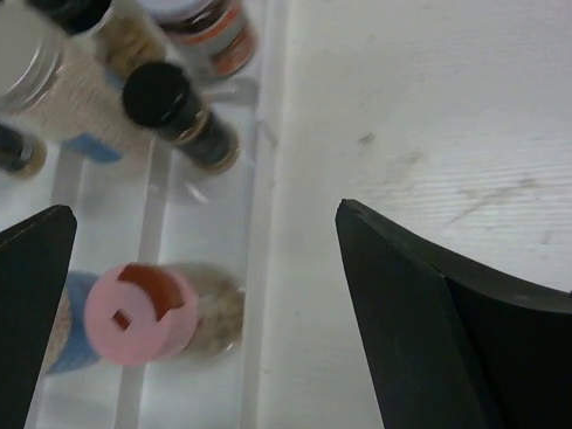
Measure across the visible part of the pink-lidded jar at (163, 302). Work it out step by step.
Real size ≈ 4.3 cm
Edges: (163, 265), (163, 359)
Apparent size = 359 - 265 = 94 px
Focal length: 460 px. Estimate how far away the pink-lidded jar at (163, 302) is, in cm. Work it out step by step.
Depth = focal length · real size / apparent size = 460 · 4.3 / 94 = 21.0 cm
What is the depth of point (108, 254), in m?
0.348
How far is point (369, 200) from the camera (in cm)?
30.1
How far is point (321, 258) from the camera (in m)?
0.300
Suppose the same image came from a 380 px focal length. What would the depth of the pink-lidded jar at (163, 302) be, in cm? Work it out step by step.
Depth = focal length · real size / apparent size = 380 · 4.3 / 94 = 17.4 cm
